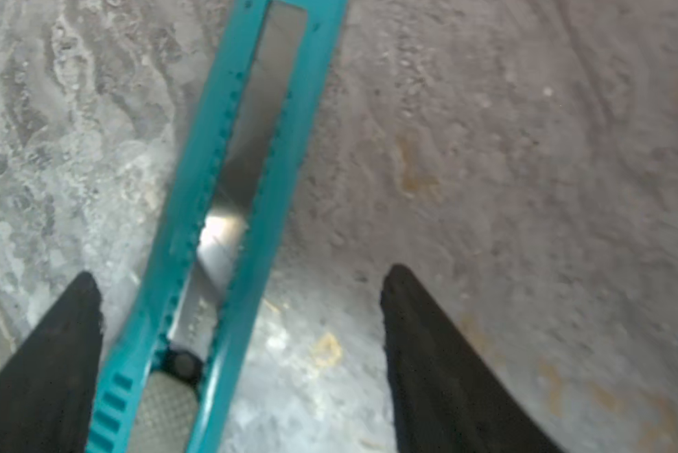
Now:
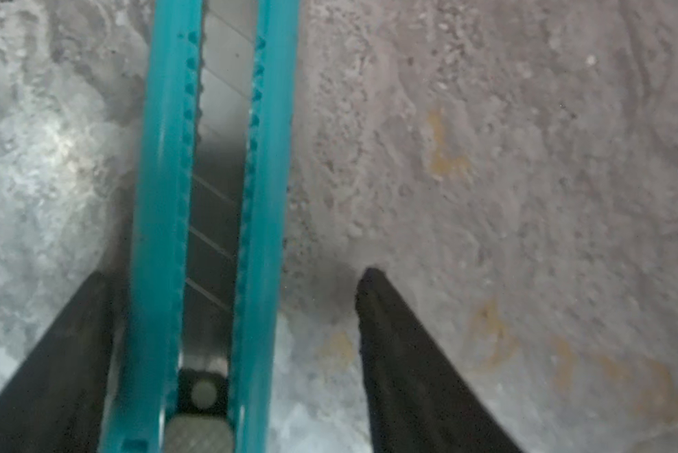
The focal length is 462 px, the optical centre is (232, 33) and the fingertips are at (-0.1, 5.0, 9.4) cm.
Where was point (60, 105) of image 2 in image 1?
[101, 126]
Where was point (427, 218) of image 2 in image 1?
[402, 232]
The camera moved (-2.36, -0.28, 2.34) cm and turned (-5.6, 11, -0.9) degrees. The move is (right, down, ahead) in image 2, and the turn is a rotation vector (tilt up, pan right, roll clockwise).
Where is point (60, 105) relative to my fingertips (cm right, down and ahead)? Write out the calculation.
In image 1: (101, 126)
Lens distortion: small
With the camera's turn undone = (101, 126) rotated by (5.6, -11, 0.9) degrees = (0, 82)
Shift in x = 0 − 60 = -60 px
Pixels from centre = 0 − 232 = -232 px
Depth = (focal length × move right − pixels from centre × move ahead) ÷ shift = (462 × (-2.36) − (-232) × 2.34) ÷ (-60) = (-1090.32 − (-542.88)) ÷ (-60) = -547.44 ÷ (-60) = 9.1 cm
Right of the camera = (x − centre x) × depth ÷ focal length = (60 − 232) × 9.1 ÷ 462 = -3.4 cm
Down from the camera = (y − centre y) × depth ÷ focal length = (105 − 33) × 9.1 ÷ 462 = 1.4 cm
Offset = (right, down, depth) − fingertips = (-3.4, 1.4, 9.1) − (-0.1, 5.0, 9.4) = (-3.3, -3.6, -0.3) cm
Would the fingertips close on that exact spot? no
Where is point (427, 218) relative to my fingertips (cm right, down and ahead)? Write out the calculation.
In image 1: (402, 232)
Lens distortion: small
With the camera's turn undone = (402, 232) rotated by (5.6, -11, 0.9) degrees = (300, 174)
Shift in x = 300 − 427 = -127 px
Pixels from centre = 300 − 232 = 68 px
Depth = (focal length × move right − pixels from centre × move ahead) ÷ shift = (462 × (-2.36) − 68 × 2.34) ÷ (-127) = (-1090.32 − 159.12) ÷ (-127) = -1249.44 ÷ (-127) = 9.8 cm
Right of the camera ≈ 4.2 cm
Down from the camera ≈ 3.7 cm
Offset = (right, down, depth) − fingertips = (4.2, 3.7, 9.8) − (-0.1, 5.0, 9.4) = (4.3, -1.3, 0.4) cm
Would the fingertips close on that exact spot? maybe
